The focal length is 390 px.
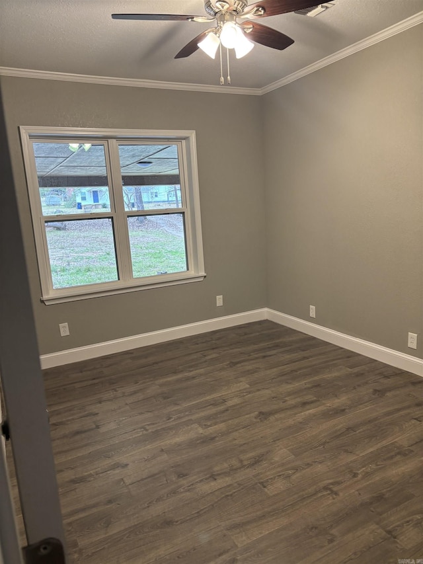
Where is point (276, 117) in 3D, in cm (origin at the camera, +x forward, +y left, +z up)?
(431, -71, 180)

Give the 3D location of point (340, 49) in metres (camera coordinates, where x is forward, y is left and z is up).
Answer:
(3.33, -1.09, 1.97)

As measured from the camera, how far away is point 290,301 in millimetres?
4520

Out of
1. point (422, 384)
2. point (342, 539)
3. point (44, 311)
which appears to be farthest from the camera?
point (44, 311)

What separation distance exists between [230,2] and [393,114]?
167 centimetres

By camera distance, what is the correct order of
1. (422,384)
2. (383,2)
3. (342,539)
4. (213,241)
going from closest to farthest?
(342,539) < (383,2) < (422,384) < (213,241)

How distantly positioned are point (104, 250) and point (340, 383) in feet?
8.38

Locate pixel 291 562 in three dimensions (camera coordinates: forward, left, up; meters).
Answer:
(1.62, -0.33, -1.15)

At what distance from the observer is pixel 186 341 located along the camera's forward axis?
429cm

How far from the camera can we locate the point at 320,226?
155 inches

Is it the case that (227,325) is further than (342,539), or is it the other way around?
(227,325)

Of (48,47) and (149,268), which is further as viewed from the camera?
(149,268)

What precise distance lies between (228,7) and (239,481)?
8.36ft

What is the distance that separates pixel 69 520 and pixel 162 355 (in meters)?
2.09

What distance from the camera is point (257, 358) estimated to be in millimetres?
3744

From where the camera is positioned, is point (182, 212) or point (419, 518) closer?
point (419, 518)

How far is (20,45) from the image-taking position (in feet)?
9.26

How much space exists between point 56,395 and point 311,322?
2601mm

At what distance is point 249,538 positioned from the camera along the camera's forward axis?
174 cm

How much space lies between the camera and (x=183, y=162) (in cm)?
428

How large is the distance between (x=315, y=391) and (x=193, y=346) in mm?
1491

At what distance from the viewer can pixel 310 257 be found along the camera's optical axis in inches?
163

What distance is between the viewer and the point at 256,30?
7.51 feet
